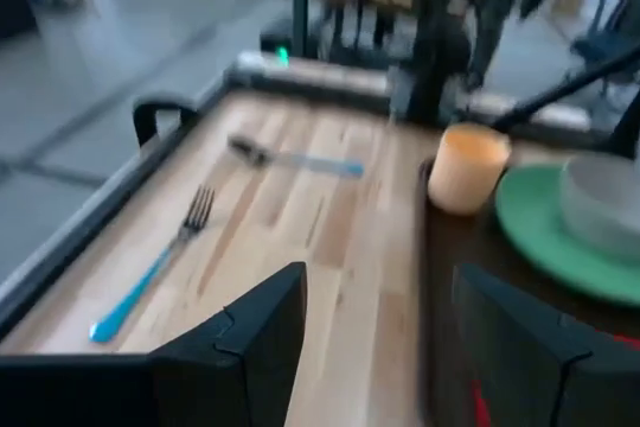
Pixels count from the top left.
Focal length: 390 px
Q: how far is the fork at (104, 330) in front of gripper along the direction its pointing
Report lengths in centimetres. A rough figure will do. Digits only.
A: 19
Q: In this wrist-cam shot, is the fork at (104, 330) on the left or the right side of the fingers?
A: left
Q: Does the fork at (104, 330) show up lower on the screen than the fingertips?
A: yes
